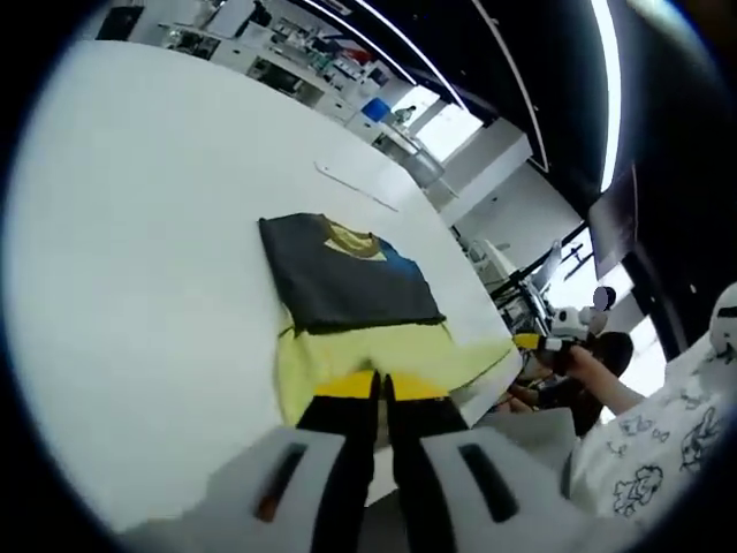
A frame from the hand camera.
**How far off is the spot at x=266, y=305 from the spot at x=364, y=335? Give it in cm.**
about 13 cm

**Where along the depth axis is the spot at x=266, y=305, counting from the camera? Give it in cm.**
about 23 cm

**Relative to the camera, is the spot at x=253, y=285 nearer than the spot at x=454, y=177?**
yes

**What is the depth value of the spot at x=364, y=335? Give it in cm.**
about 30 cm

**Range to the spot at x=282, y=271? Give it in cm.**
about 26 cm

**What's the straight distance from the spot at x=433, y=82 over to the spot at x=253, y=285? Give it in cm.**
about 759 cm

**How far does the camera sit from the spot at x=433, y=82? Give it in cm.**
about 531 cm

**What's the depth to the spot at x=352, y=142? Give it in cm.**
about 93 cm

